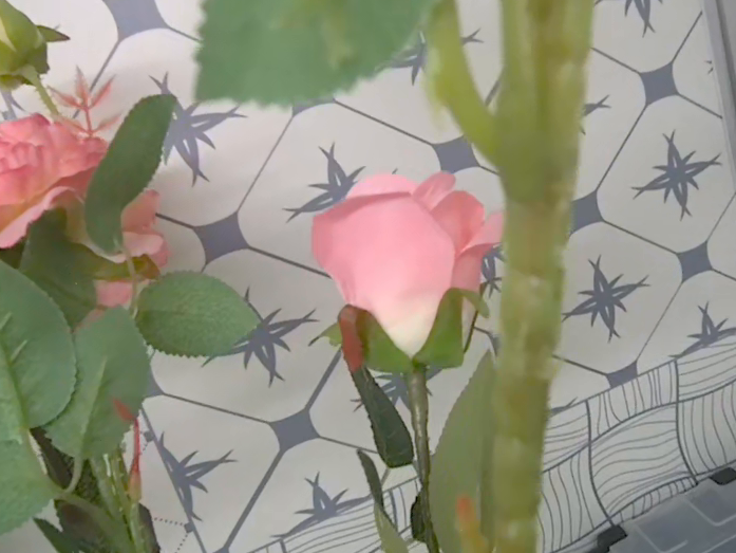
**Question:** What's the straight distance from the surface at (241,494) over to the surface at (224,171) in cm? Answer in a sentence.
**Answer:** The surface at (224,171) lies at a distance from the surface at (241,494) of about 17 centimetres.

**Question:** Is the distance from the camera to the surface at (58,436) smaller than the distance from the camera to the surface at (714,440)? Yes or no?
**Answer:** yes

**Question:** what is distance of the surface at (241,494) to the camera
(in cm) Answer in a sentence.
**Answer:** The picture puts the surface at (241,494) at a depth of 43 centimetres.

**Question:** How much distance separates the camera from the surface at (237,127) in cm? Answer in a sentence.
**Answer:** The estimated depth of the surface at (237,127) from the camera is 40 centimetres.

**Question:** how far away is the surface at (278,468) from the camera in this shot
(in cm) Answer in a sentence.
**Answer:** Looking through the camera, the surface at (278,468) is about 43 centimetres away.

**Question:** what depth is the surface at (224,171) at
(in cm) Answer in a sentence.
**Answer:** The picture puts the surface at (224,171) at a depth of 40 centimetres.

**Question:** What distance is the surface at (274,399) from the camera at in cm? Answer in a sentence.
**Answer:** The z-distance from the camera to the surface at (274,399) is 43 centimetres.

